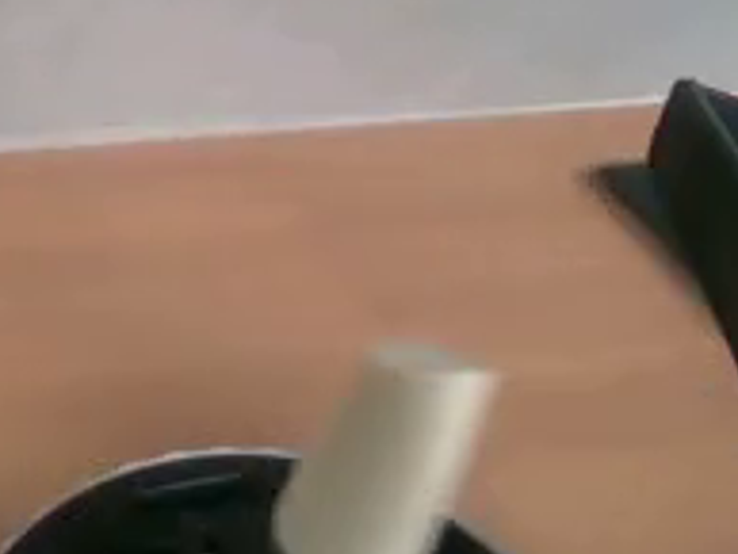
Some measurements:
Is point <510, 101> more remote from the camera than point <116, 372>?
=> yes
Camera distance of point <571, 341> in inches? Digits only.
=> 30.2
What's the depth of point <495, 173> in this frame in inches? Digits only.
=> 35.3
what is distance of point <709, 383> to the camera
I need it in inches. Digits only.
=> 30.2
